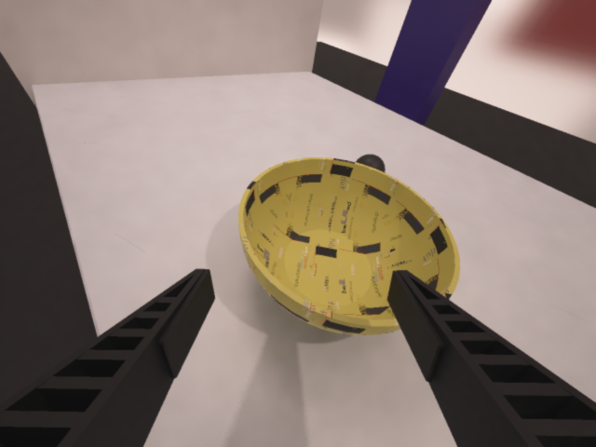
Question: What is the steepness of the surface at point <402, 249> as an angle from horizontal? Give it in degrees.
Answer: 55°

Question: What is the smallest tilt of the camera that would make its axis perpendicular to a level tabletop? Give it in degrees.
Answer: 44°

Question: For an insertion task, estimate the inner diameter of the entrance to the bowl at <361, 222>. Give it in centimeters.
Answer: 15.5 centimeters

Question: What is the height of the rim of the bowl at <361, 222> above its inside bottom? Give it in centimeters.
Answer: 6.4 centimeters

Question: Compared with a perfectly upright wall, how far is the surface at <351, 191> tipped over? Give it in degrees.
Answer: 23°

